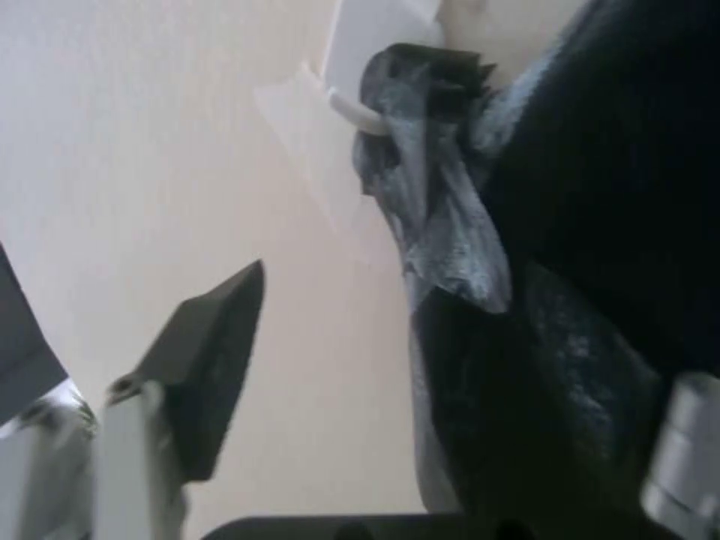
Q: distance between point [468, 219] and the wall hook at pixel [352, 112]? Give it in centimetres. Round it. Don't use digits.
five centimetres

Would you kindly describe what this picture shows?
A black plastic bag hangs from a white hook on a pale surface, with parts of a gripper visible at the edges of the view.

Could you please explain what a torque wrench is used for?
It is used to tighten a bolt or nut to a specific torque.

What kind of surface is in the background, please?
A plain, pale, wall-like surface

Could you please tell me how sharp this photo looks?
Rather soft and blurry

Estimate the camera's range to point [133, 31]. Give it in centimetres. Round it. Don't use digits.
twenty-nine centimetres

